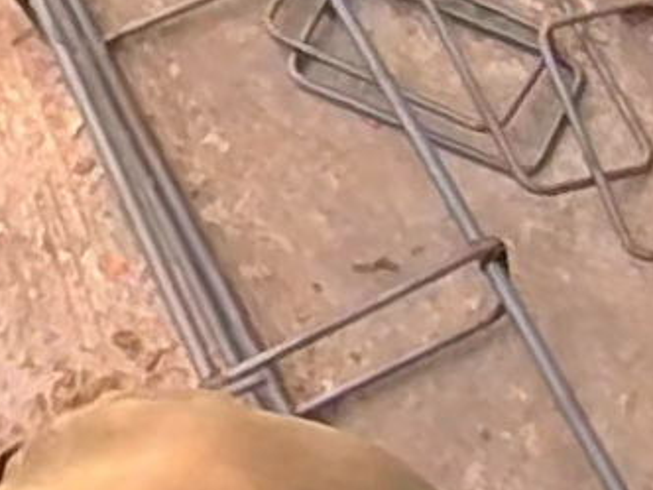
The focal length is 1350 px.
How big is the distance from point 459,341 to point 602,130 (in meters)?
0.139

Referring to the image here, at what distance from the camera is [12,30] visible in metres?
0.755

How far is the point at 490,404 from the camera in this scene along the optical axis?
0.647m

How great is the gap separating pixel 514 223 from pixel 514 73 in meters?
0.087

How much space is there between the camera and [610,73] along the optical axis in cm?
71.1

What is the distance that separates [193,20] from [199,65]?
0.095 feet

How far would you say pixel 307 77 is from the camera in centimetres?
72.9

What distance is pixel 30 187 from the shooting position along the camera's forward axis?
716 mm

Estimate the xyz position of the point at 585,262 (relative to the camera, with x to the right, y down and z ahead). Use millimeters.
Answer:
(130, 9, 671)

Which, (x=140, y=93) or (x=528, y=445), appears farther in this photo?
(x=140, y=93)

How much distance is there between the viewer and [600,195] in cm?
67.0

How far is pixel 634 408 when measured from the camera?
0.639 m

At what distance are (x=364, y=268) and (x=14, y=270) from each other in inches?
6.88

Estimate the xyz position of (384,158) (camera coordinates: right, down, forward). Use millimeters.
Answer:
(30, -45, 705)

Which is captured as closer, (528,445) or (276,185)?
(528,445)

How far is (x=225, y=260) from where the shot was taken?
69.1 cm

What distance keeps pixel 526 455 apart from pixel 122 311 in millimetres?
210

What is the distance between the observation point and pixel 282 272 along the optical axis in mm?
686

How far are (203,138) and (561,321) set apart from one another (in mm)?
211

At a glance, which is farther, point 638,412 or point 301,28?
point 301,28

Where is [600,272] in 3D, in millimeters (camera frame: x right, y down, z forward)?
(137, 14, 668)
